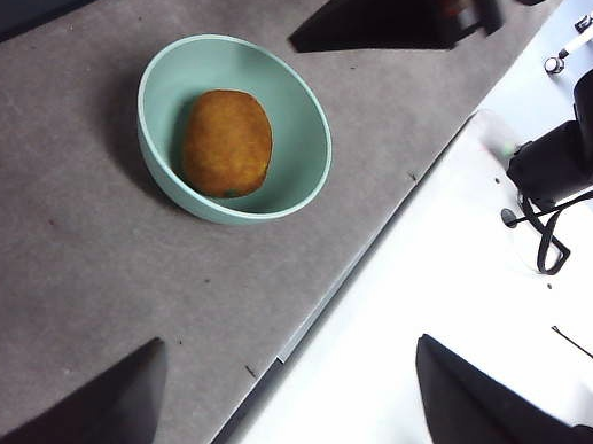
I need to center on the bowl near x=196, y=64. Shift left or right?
left
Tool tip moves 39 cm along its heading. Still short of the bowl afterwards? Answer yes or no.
no
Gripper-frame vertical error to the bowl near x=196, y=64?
up: 5.1 cm
